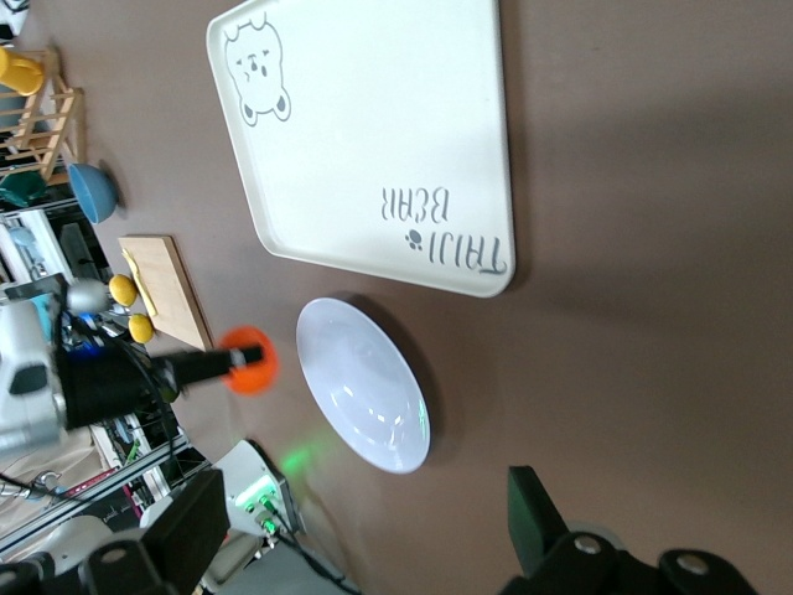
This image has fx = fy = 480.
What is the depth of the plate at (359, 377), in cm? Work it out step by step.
Physical size ≈ 21.5 cm
Edges: (309, 304), (417, 466)
Size in pixels = √((417 - 309)² + (466 - 304)²) = 195 px
Depth = focal length · physical size / size in pixels = 480 · 21.5 / 195 = 52.9 cm
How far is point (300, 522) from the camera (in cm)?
101.3
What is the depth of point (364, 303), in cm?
52.7
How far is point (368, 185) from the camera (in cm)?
44.5
